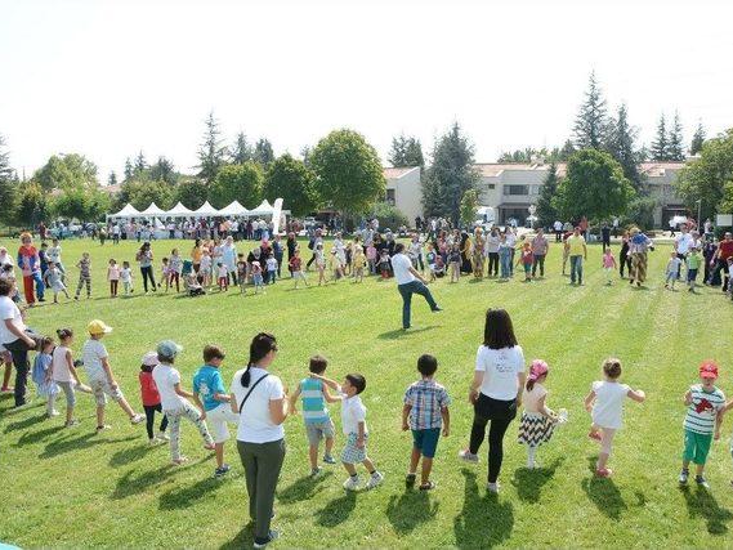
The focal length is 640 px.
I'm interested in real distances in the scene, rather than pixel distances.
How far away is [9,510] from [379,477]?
3.85 meters

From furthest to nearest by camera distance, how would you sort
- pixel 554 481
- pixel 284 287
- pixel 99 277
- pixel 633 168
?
pixel 633 168 > pixel 99 277 > pixel 284 287 > pixel 554 481

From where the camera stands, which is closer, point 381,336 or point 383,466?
point 383,466

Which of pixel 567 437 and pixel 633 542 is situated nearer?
pixel 633 542

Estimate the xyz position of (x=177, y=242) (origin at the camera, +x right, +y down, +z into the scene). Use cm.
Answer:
(-1349, -230, 4604)

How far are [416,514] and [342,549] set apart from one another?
2.91 feet

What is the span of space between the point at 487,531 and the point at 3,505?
16.6ft

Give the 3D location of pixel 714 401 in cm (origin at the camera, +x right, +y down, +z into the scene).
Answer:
(356, 129, 649)

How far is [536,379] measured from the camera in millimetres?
7102

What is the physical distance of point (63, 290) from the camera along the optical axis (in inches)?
826

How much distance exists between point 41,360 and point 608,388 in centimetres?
784

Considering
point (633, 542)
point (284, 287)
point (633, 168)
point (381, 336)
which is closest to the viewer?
point (633, 542)

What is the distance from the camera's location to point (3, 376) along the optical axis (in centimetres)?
1173

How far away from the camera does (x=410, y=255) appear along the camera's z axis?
80.3ft

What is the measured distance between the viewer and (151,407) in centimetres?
830

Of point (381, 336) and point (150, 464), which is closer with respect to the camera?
point (150, 464)

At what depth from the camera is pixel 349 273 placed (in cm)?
2558

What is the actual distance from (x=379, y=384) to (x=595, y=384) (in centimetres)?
403

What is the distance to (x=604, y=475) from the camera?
6860mm

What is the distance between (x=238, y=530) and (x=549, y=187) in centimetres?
6214

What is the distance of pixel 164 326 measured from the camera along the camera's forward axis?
16.1 m

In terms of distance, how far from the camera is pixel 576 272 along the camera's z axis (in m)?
22.7

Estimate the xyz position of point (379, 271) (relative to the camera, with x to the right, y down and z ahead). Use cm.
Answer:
(51, -15, 2534)
